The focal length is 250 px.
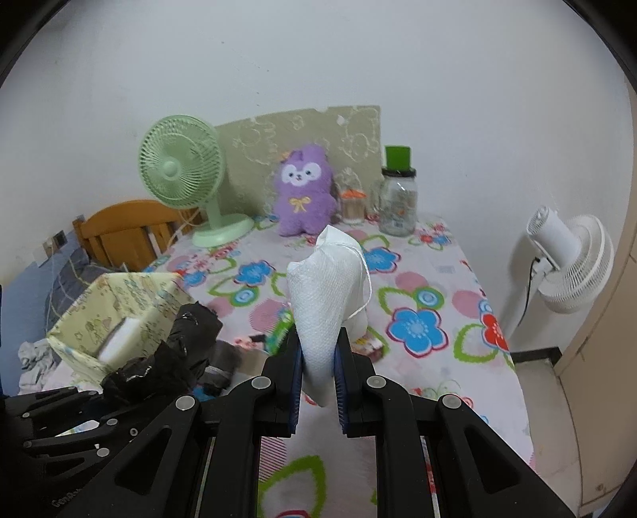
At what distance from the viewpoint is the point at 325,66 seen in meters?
0.427

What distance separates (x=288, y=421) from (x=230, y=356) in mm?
193

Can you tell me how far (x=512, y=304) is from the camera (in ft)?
2.230

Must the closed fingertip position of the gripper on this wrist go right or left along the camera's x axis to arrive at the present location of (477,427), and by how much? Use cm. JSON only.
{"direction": "right", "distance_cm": 4.5}

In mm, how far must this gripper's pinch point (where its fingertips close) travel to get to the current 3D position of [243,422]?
74

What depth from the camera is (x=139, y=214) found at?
2.378 feet

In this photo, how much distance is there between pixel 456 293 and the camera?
32.9 cm

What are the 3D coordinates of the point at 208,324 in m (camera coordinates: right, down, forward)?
(-0.076, 0.036, 0.158)

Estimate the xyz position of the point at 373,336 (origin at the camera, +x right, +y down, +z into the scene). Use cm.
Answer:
(6.1, 6.9, 25.3)

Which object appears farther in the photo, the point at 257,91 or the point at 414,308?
the point at 257,91

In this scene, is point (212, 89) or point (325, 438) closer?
point (325, 438)

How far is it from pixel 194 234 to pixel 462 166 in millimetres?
714

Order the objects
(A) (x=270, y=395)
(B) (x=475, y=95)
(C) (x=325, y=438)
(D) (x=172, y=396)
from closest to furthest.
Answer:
(A) (x=270, y=395) → (D) (x=172, y=396) → (C) (x=325, y=438) → (B) (x=475, y=95)

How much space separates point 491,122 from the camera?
1.341ft

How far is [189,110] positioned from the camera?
1.722ft

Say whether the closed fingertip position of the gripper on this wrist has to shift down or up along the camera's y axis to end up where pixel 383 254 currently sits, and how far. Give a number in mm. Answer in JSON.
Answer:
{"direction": "up", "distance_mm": 72}

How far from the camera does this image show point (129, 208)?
2.355ft

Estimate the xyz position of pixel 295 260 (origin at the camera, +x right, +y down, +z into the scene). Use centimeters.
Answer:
(-3.9, -2.4, 45.5)

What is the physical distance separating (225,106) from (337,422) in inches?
28.20

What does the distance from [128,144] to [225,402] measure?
0.982m

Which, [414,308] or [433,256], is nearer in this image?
[414,308]

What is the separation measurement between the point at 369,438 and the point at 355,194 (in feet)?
1.493

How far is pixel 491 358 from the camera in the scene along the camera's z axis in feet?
0.736

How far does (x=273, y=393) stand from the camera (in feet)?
0.243

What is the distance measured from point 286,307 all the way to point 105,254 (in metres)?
1.185

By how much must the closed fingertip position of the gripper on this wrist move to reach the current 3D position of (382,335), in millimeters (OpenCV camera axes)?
(78, 39, 155)

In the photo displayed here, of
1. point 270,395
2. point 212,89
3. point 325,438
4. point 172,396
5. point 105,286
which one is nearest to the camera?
point 270,395
